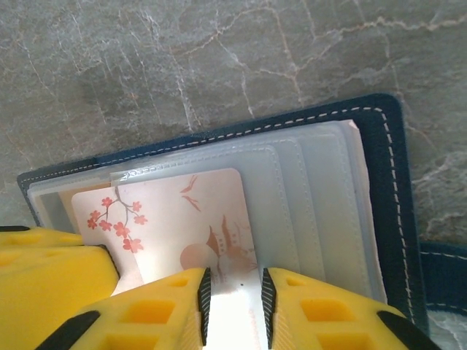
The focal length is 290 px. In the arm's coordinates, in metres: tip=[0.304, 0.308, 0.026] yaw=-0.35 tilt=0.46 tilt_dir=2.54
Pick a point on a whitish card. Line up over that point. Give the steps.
Whitish card: pixel (175, 219)
Spot straight below the gripper: (237, 279)
Error right in the picture ≈ -0.020 m
Error up in the picture ≈ 0.022 m
Picture right, in the arm's axes = (cos(yaw), sin(yaw)) = (cos(-0.35), sin(-0.35)) = (0.939, -0.343)
Picture up, in the arm's axes = (-sin(yaw), cos(yaw)) = (0.343, 0.939)
Move = error right * picture right + error up * picture up = -0.020 * (0.939, -0.343) + 0.022 * (0.343, 0.939) = (-0.011, 0.028) m
Target = tip + move = (0.304, 0.308) + (-0.011, 0.028) = (0.293, 0.336) m
Distance to move = sqrt((-0.011)^2 + 0.028^2) = 0.030 m
Already lined up (within 0.02 m)? 0.030 >= 0.02, so no
